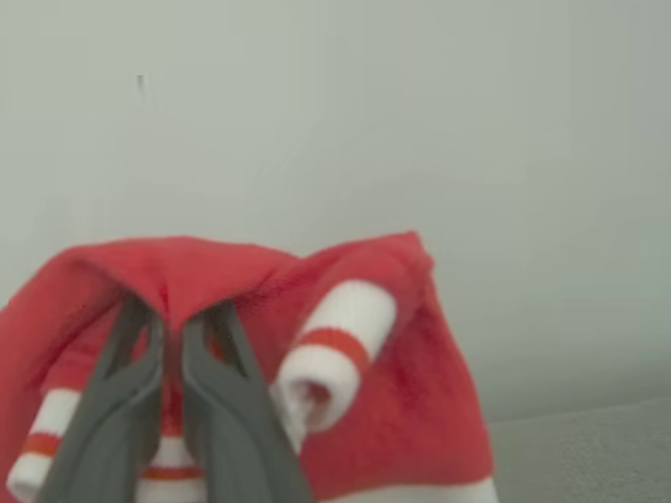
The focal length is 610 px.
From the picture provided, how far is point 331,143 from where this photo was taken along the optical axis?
0.441 metres

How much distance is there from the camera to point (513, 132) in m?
0.475

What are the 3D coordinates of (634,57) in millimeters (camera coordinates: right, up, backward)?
(198, 133, -469)

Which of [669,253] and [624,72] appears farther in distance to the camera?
[669,253]

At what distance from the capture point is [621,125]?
49.6 cm

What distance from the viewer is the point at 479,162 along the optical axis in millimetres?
481

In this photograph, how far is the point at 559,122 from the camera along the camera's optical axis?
0.481 metres

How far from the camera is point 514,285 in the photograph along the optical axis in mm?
552

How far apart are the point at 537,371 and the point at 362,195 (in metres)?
0.261

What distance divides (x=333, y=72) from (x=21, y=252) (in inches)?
10.33

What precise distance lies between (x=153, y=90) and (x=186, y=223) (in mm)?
105

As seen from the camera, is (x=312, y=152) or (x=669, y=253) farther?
(x=669, y=253)

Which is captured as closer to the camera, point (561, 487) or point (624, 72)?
point (561, 487)

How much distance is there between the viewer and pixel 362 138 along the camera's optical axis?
0.445 meters

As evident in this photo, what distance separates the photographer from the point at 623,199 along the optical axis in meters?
0.532

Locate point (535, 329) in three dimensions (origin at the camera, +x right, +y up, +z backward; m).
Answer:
(0.165, -0.067, -0.586)

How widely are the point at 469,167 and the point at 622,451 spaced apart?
0.210 m
